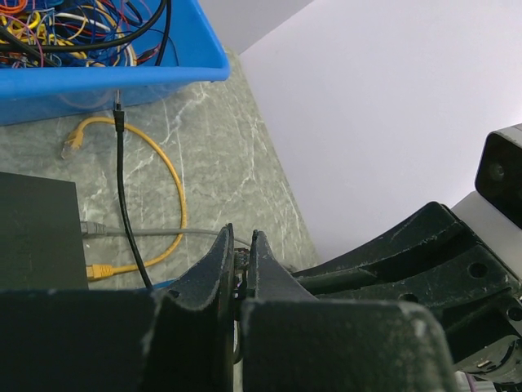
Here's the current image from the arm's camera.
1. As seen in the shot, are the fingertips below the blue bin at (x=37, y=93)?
yes
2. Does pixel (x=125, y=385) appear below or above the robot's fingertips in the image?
below
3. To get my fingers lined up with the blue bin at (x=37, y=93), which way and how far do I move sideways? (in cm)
left: 13.8 centimetres
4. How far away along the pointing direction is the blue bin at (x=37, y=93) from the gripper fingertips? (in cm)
9.6 centimetres
